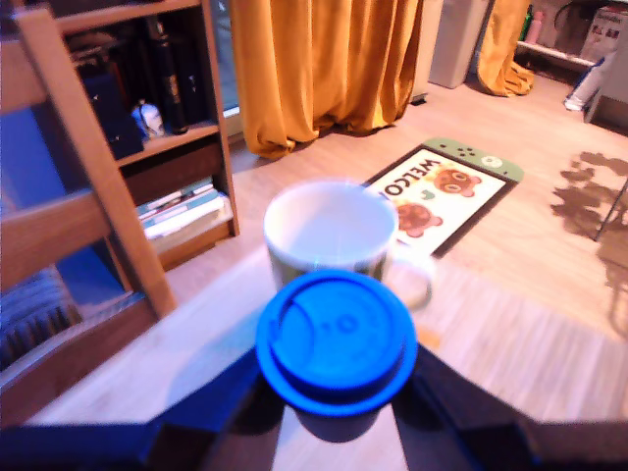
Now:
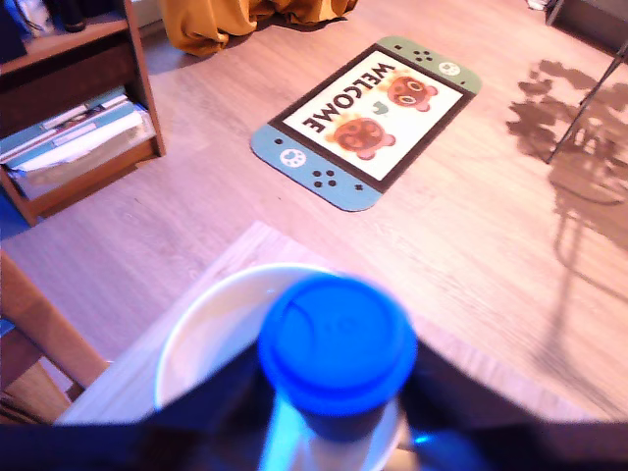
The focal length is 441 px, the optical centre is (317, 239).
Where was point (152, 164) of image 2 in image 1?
[228, 242]
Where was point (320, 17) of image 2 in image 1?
[372, 125]
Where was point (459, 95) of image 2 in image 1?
[502, 183]
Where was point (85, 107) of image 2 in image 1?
[181, 193]
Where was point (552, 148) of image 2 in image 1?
[598, 227]
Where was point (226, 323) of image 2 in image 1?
[301, 219]
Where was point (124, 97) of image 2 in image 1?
[211, 186]
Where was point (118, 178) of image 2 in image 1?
[199, 253]
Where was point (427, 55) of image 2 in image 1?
[470, 151]
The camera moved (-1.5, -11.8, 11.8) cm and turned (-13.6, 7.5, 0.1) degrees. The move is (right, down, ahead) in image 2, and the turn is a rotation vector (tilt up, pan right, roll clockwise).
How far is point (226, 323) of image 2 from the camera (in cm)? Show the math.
In image 1: (301, 219)
Lens distortion: small
Corrected for the turn = (301, 219) rotated by (13.6, -7.5, -0.1) degrees = (240, 110)
Disparity in y = 110 − 323 = -213 px
Pixels from centre = 110 − 239 = -129 px
Depth = (focal length × move down − pixels from centre × move ahead) ÷ disparity = (441 × (-11.8) − (-129) × 11.8) ÷ (-213) = (-5203.8 − (-1522.2)) ÷ (-213) = -3681.6 ÷ (-213) = 17.3 cm
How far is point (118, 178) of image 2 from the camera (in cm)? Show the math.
In image 1: (199, 253)
Lens distortion: small
Corrected for the turn = (199, 253) rotated by (13.6, -7.5, -0.1) degrees = (131, 145)
Disparity in y = 145 − 178 = -33 px
Pixels from centre = 145 − 239 = -94 px
Depth = (focal length × move down − pixels from centre × move ahead) ÷ disparity = (441 × (-11.8) − (-94) × 11.8) ÷ (-33) = (-5203.8 − (-1109.2)) ÷ (-33) = -4094.6 ÷ (-33) = 124.1 cm
